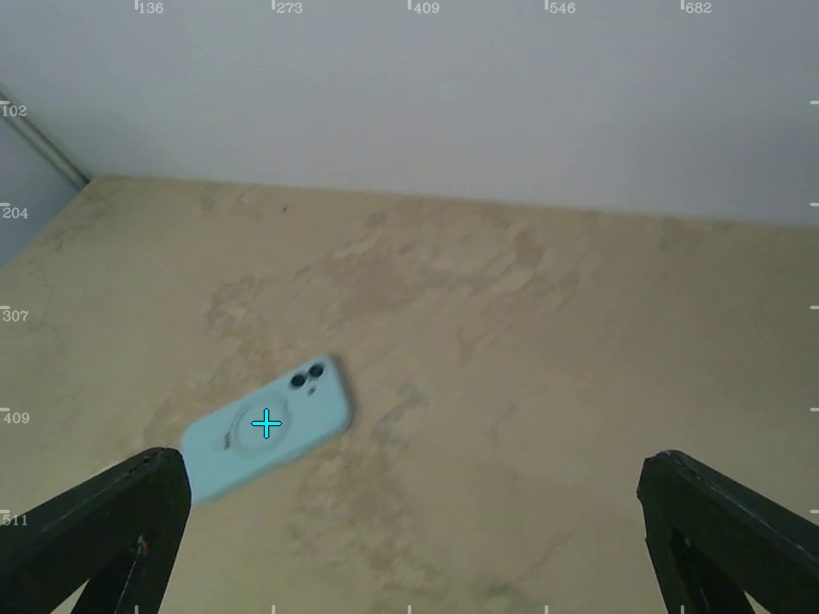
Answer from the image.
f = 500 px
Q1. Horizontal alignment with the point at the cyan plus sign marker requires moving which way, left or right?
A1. Hmm, left.

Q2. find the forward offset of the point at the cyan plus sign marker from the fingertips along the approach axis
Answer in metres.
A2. Roughly 0.262 m.

